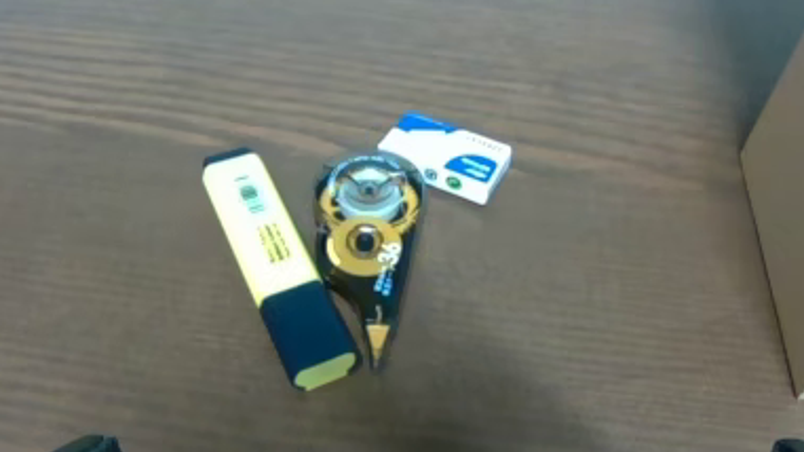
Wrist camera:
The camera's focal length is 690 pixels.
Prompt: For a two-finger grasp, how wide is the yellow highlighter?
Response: about 0.9 inches

